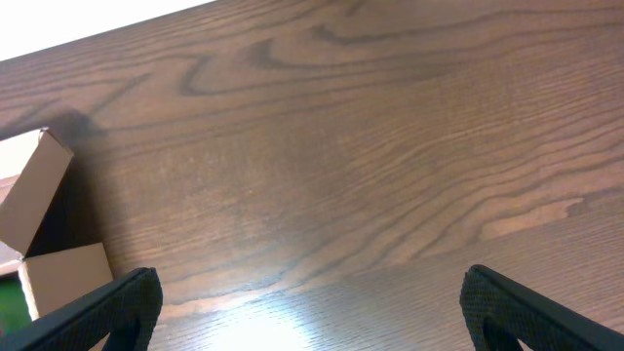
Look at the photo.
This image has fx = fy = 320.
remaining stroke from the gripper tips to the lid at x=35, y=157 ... 21.0 centimeters
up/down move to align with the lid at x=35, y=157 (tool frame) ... down 4.0 centimeters
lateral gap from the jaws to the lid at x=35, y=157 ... left 26.8 centimeters
